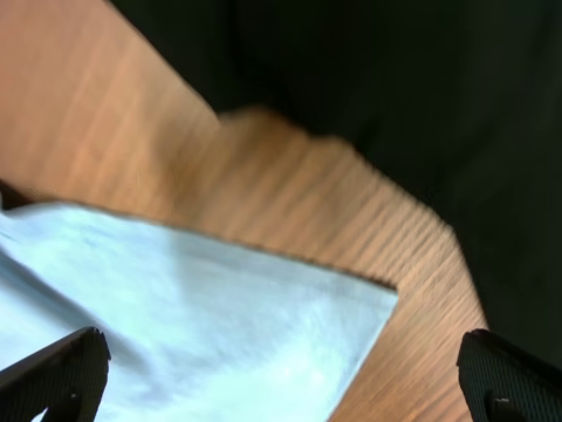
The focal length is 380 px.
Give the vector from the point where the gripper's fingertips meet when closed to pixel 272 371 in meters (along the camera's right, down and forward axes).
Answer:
(-0.005, 0.051, 0.108)

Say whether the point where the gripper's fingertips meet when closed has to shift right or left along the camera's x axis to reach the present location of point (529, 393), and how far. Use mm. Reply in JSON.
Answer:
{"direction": "right", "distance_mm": 46}

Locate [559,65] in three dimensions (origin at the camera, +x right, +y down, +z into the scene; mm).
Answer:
(109, -57, 147)

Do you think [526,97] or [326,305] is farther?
[326,305]

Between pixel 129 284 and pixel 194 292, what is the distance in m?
0.03

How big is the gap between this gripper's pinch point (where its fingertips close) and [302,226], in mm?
84

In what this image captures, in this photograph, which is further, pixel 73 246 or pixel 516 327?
pixel 516 327

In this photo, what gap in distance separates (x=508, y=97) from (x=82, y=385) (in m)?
0.17

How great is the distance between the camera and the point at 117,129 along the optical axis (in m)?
0.15

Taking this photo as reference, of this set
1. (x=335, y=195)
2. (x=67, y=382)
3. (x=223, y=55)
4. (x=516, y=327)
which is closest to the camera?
(x=67, y=382)

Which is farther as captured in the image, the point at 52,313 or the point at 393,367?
the point at 393,367

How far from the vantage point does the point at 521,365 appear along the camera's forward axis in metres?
0.07

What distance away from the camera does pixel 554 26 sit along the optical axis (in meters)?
0.14

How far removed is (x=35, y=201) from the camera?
16.5 cm

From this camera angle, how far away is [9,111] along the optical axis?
0.496 ft

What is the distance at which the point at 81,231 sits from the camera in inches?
6.70

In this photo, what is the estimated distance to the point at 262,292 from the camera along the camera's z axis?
185 millimetres

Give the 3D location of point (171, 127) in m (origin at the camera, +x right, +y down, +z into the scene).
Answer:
(-0.045, -0.034, 0.156)

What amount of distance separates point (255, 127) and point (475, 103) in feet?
0.29

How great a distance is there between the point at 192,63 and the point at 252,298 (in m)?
0.11

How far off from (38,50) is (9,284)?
0.11 metres

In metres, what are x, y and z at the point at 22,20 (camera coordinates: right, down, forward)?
(-0.096, -0.071, 0.139)

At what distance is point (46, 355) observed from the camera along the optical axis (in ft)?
0.24

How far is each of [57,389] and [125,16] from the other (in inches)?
4.93

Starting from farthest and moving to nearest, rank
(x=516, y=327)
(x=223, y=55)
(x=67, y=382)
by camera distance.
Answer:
(x=516, y=327), (x=223, y=55), (x=67, y=382)

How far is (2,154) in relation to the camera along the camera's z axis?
0.16 metres

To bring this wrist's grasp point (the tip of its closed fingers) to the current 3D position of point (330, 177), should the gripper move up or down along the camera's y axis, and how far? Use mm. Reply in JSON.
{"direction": "up", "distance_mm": 49}
